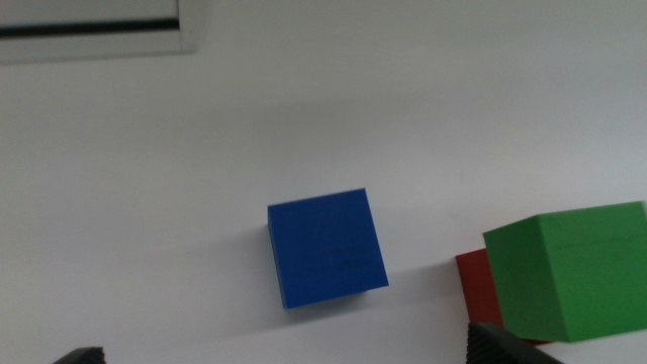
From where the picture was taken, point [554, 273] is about 17.4 cm away.
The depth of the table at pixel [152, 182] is 27.2 cm.
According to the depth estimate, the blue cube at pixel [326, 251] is 21.6 cm from the camera.
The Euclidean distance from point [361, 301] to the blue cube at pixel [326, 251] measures 6.1 cm.
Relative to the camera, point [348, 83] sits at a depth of 28.8 cm.
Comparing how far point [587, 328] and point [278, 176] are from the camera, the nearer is point [587, 328].
